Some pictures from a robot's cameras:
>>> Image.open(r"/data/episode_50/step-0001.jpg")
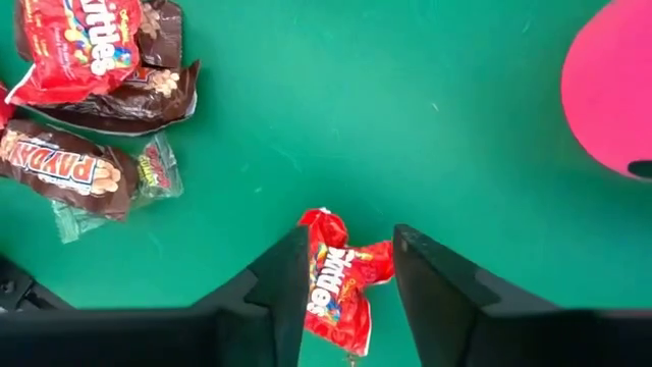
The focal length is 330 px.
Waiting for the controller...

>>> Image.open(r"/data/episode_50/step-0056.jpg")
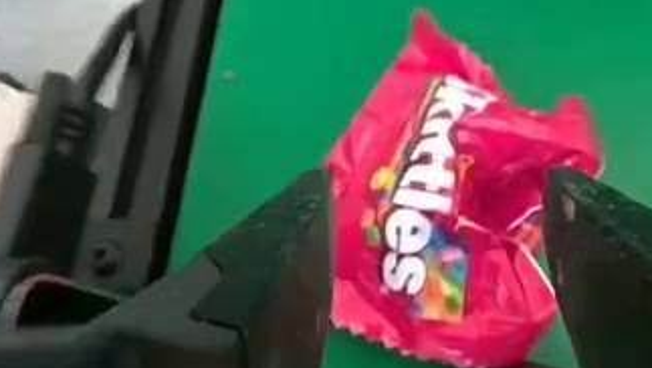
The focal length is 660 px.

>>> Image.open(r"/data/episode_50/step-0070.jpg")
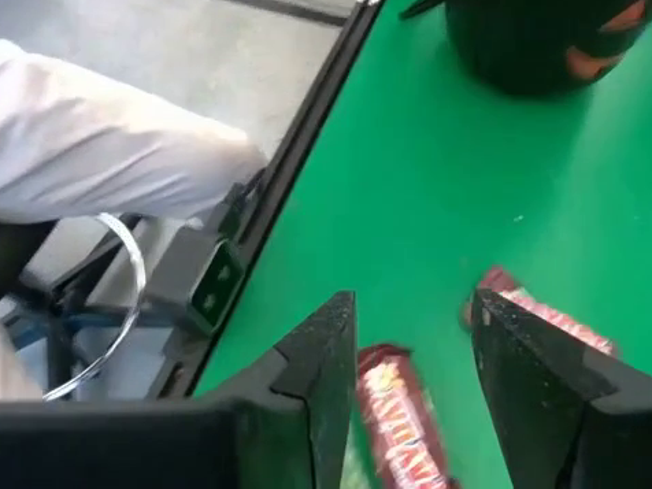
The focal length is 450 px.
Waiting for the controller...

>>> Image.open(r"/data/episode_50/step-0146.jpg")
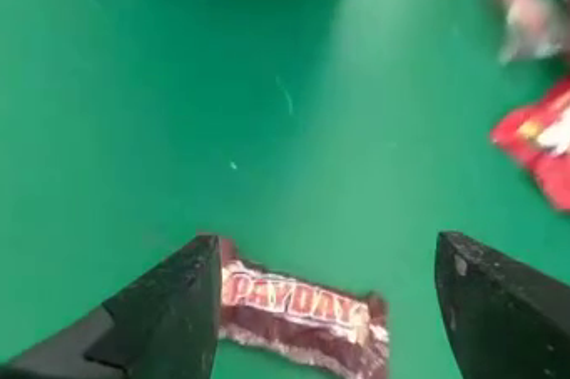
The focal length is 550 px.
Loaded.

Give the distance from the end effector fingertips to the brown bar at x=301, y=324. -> about 13.6cm
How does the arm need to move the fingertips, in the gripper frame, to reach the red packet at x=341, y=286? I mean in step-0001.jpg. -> 0.2cm to the left, 5.7cm down, 4.8cm forward
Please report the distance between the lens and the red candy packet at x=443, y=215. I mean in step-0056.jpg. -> about 13.6cm
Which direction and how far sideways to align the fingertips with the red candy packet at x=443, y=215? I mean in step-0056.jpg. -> 0.4cm to the right
